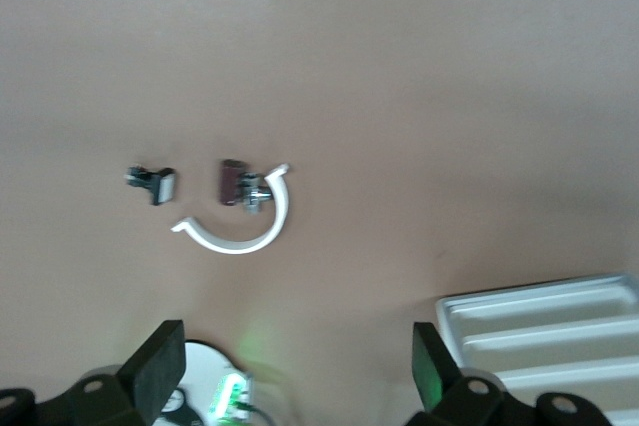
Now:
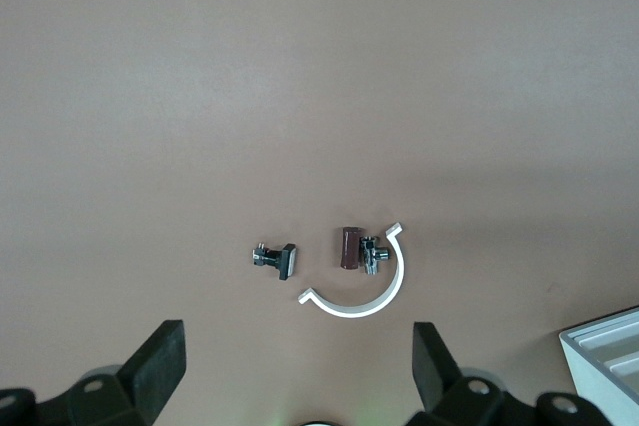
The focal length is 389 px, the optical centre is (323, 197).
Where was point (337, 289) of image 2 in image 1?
[218, 221]
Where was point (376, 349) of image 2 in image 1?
[256, 285]
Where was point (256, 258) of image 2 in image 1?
[129, 178]
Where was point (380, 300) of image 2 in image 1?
[260, 240]
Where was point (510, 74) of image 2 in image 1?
[435, 6]
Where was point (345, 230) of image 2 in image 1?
[225, 164]
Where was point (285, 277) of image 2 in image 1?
[158, 203]
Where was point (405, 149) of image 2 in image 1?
[300, 80]
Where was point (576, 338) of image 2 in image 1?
[453, 307]
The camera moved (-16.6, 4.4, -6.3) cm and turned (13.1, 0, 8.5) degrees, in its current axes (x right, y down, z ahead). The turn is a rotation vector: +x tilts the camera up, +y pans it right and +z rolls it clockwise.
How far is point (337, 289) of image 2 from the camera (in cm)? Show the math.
Match in image 1: (218, 221)
Lens distortion: small
Corrected for the turn = (218, 221) rotated by (-13.1, 0, -8.5) degrees = (225, 329)
Parallax in x = 225 - 337 = -112 px
Pixels from centre = 225 - 323 = -98 px
Depth = (focal length · move right - pixels from centre · move ahead) / parallax = (389 · (-16.6) - (-98) · (-6.3)) / (-112) = (-6457.4 - 617.4) / (-112) = -7074.8 / (-112) = 63.2 cm
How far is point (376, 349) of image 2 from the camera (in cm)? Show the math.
Match in image 1: (256, 285)
Lens distortion: small
Corrected for the turn = (256, 285) rotated by (-13.1, 0, -8.5) degrees = (272, 395)
Parallax in x = 272 - 376 = -104 px
Pixels from centre = 272 - 323 = -51 px
Depth = (focal length · move right - pixels from centre · move ahead) / parallax = (389 · (-16.6) - (-51) · (-6.3)) / (-104) = (-6457.4 - 321.3) / (-104) = -6778.7 / (-104) = 65.2 cm
